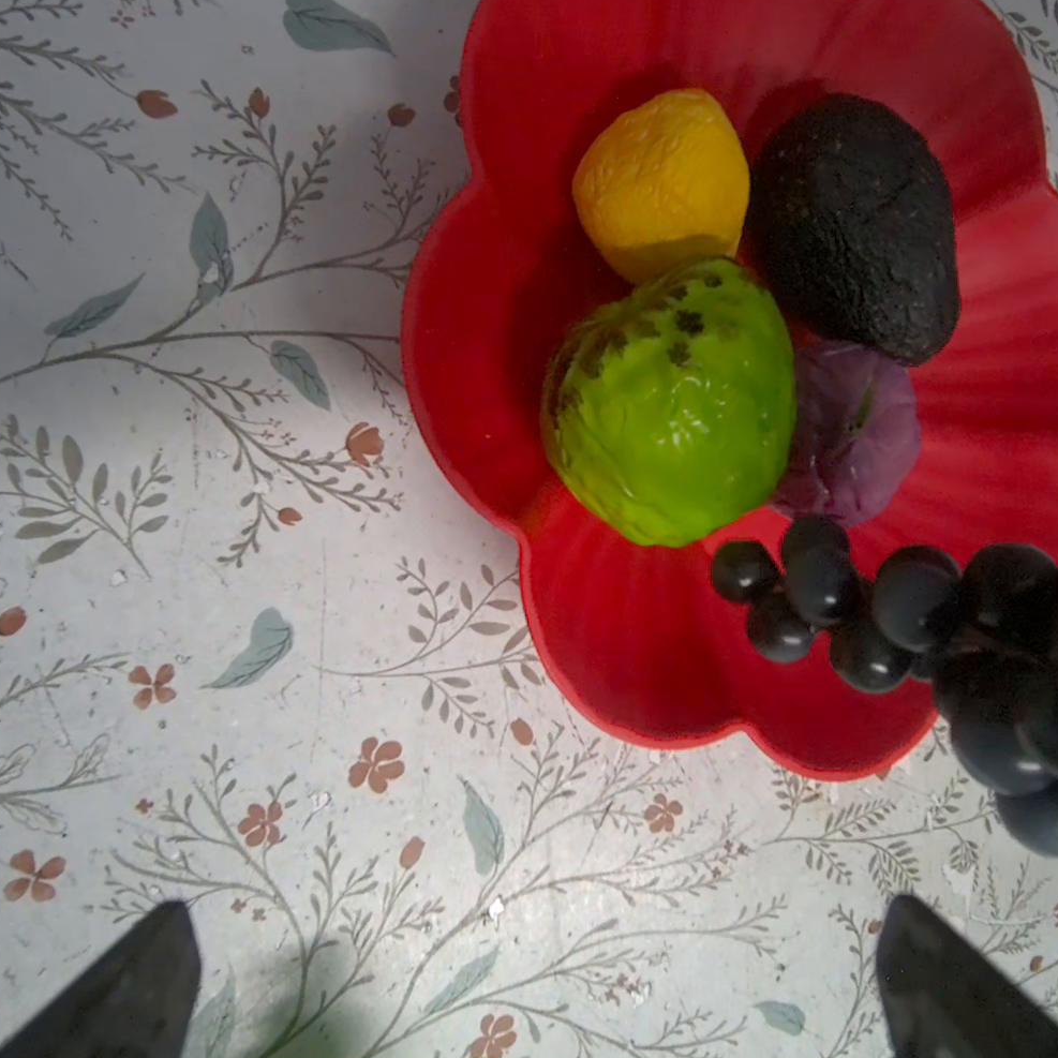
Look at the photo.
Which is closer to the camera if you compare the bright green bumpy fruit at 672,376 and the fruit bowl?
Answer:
The bright green bumpy fruit is nearer the lens.
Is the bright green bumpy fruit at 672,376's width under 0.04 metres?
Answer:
no
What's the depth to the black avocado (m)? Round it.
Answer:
0.23 metres or so.
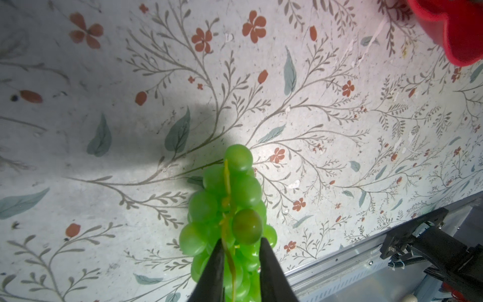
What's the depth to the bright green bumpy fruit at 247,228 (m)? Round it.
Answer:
0.08 metres or so.
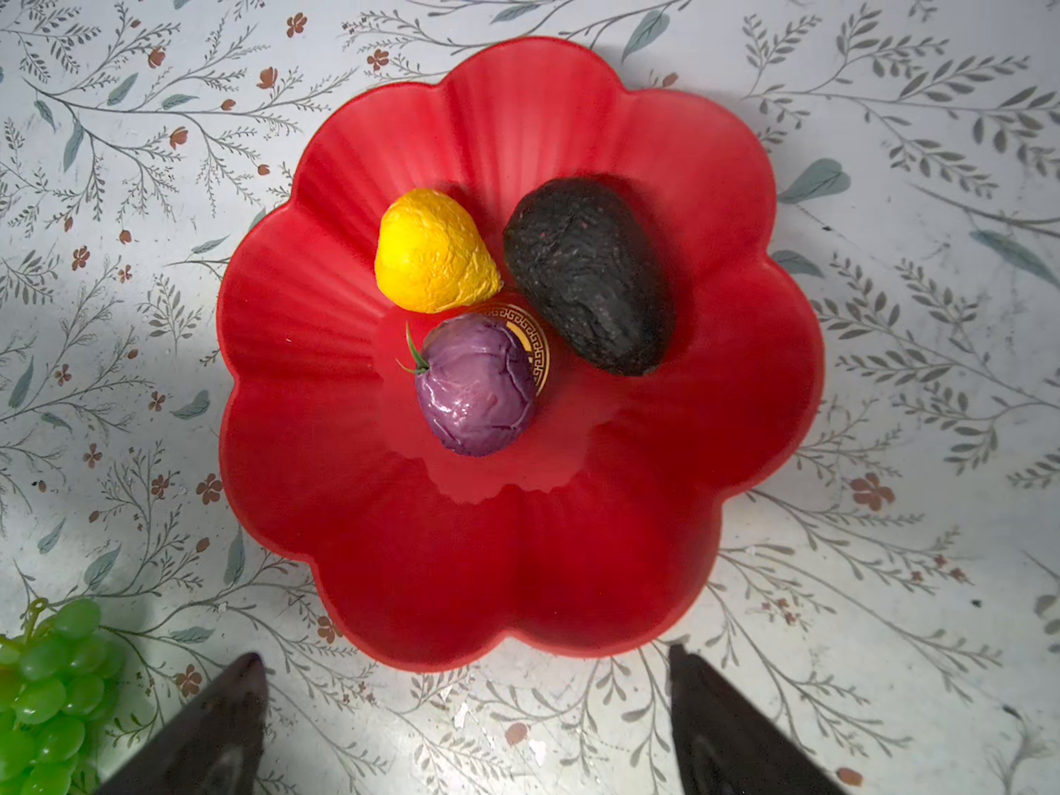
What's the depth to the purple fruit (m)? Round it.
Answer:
0.19 metres or so.
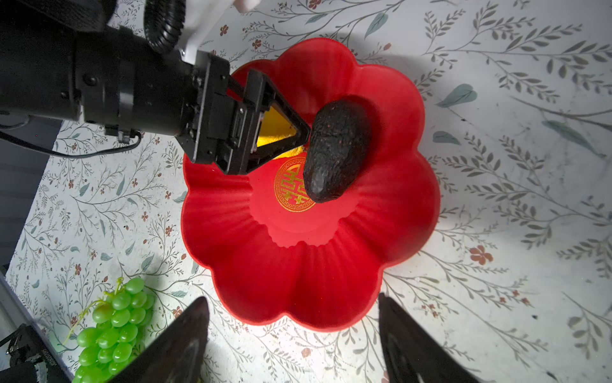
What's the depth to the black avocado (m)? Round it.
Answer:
0.18 metres or so.
